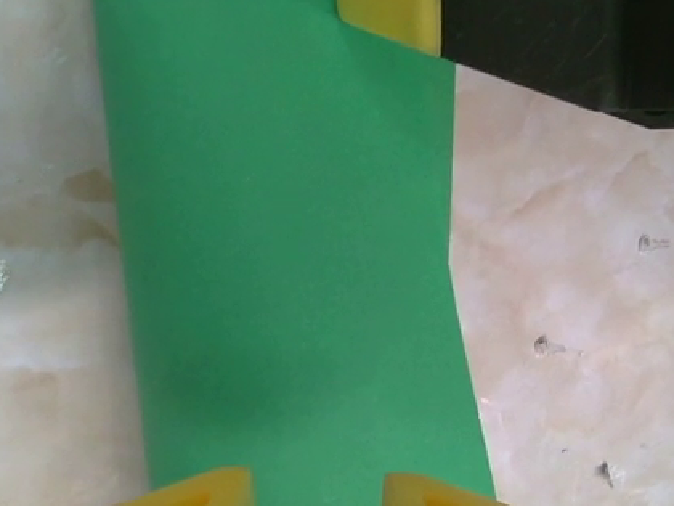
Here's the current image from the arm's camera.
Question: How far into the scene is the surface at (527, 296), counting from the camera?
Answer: ~19.8cm

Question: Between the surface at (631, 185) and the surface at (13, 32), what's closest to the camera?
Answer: the surface at (13, 32)

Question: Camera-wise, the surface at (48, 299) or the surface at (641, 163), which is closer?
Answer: the surface at (48, 299)

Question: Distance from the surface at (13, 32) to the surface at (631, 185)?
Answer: ~18.6cm

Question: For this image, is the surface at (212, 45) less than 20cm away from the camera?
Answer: yes

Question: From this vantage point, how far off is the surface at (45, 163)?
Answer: ~14.3cm

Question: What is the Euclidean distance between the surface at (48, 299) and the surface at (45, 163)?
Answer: ~3.2cm

